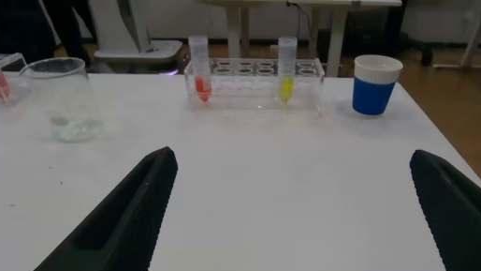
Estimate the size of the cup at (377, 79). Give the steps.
Actual size ≈ 10.5 cm
Endpoints: (376, 115), (379, 55)
Size in pixels = √((379 - 376)² + (115 - 55)²) = 60 px
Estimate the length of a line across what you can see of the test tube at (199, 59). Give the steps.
Actual size ≈ 11.1 cm
Endpoints: (197, 36), (205, 102)
Size in pixels = √((205 - 197)² + (102 - 36)²) = 66 px
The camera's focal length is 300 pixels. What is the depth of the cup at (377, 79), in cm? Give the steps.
Distance = focal length · actual size / size in pixels = 300 · 10.5 / 60 = 52.5 cm
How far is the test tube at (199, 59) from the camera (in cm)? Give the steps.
Distance = focal length · actual size / size in pixels = 300 · 11.1 / 66 = 50.5 cm
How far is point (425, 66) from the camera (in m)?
2.87
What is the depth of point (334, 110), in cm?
57.1
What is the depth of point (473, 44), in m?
2.70
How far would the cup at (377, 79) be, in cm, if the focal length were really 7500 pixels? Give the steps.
Distance = focal length · actual size / size in pixels = 7500 · 10.5 / 60 = 1312.5 cm
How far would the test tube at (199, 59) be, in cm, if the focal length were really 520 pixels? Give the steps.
Distance = focal length · actual size / size in pixels = 520 · 11.1 / 66 = 87.5 cm
